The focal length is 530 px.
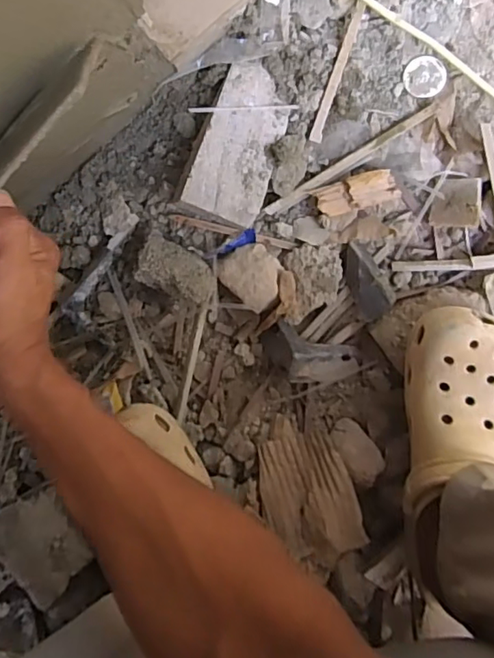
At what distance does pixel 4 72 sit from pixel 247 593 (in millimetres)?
302

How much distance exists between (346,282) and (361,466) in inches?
6.38

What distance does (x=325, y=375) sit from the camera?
21.38 inches

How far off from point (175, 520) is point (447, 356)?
252 millimetres

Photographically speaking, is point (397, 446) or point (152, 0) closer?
point (152, 0)

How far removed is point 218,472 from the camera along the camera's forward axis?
55.9 cm

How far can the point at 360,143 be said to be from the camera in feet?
1.622

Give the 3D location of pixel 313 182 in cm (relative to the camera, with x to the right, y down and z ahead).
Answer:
(6.5, -14.4, 50.3)

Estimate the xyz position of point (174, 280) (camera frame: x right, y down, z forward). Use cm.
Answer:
(-6.7, -4.9, 49.2)

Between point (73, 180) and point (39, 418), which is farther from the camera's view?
point (73, 180)

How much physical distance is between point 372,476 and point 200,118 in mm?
363

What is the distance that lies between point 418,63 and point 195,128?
22.2 cm

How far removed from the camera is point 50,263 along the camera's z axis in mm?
368

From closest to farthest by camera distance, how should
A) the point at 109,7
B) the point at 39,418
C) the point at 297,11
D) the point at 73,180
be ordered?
the point at 109,7 < the point at 39,418 < the point at 297,11 < the point at 73,180

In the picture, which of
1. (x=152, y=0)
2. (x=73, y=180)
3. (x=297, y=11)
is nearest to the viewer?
(x=152, y=0)

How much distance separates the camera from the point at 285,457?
543mm

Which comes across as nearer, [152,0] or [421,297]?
[152,0]

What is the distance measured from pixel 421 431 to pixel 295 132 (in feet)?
0.924

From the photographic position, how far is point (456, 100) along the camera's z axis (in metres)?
0.483

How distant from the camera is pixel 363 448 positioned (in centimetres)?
53.9

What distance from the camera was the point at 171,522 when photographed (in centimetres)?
33.3

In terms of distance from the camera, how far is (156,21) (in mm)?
408

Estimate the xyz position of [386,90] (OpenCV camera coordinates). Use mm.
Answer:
(135, -228, 478)
